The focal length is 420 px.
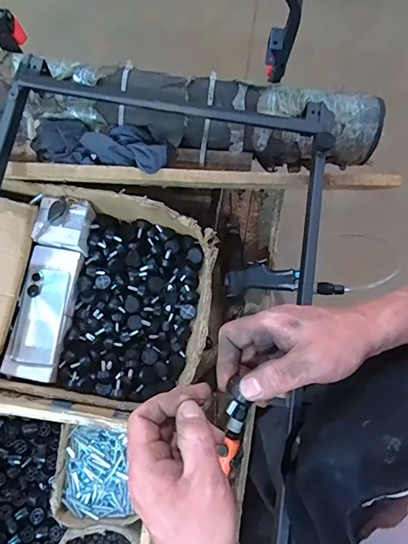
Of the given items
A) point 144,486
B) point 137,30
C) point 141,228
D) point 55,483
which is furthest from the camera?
point 137,30

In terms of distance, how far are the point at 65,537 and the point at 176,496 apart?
0.43m

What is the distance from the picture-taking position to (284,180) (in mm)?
684

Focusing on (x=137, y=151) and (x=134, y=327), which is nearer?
(x=137, y=151)

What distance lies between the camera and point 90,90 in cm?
64.9

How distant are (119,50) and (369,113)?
5.087 feet

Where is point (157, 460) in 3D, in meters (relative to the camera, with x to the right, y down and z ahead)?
(-0.036, 0.147, 0.325)

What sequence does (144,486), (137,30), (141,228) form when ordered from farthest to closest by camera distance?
1. (137,30)
2. (141,228)
3. (144,486)

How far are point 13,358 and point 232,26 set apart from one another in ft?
5.61

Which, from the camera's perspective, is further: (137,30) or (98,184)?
(137,30)

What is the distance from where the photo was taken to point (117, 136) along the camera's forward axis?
0.68 meters

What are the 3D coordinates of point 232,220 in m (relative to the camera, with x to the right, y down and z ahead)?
(0.059, -0.106, 0.859)

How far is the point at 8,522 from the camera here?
2.152 feet

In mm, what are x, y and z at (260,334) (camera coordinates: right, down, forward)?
(50, 56, 371)

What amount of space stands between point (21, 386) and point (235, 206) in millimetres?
541

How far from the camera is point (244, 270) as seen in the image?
820 millimetres

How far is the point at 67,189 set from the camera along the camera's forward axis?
70.0 cm

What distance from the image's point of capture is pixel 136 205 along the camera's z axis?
0.70 m

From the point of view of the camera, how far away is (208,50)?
1.92 metres

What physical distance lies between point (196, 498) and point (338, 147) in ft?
2.02

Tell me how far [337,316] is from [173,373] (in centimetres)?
42.0

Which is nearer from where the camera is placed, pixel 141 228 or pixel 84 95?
pixel 84 95

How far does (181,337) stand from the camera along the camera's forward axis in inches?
29.00
